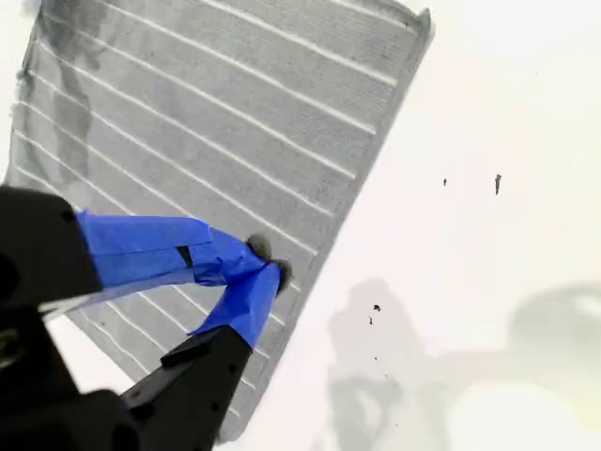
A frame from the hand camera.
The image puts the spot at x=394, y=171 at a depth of 8.7in.
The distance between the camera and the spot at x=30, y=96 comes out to 14.9in.
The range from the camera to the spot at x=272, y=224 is 10.2in.
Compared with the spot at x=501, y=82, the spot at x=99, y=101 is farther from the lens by 5.5in.
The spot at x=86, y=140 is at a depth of 13.5in.
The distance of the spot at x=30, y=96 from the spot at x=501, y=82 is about 15.1in.
